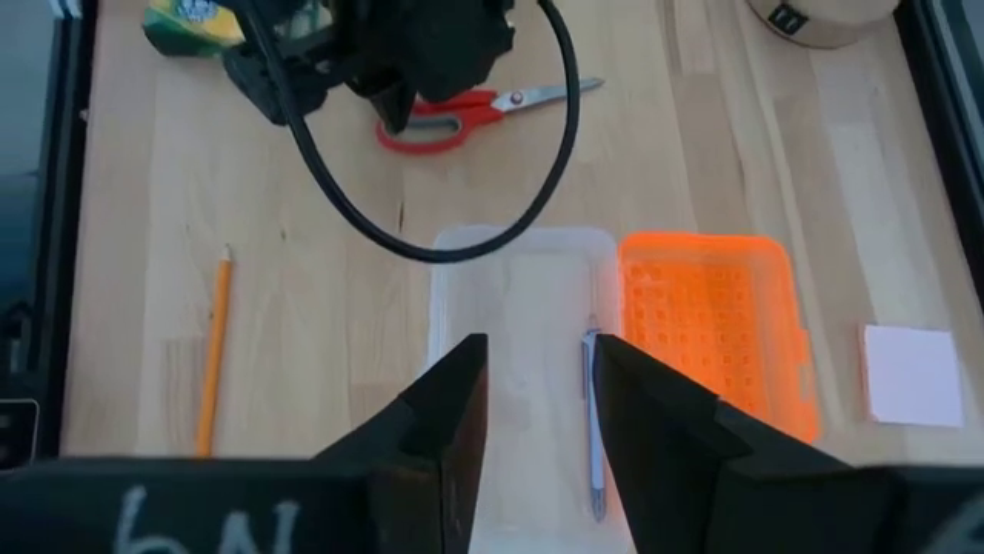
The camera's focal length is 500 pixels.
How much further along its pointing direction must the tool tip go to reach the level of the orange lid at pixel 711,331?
about 25.3cm

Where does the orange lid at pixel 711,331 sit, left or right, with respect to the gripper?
right

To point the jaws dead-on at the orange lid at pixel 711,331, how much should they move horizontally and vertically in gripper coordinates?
right 16.2cm and down 12.0cm

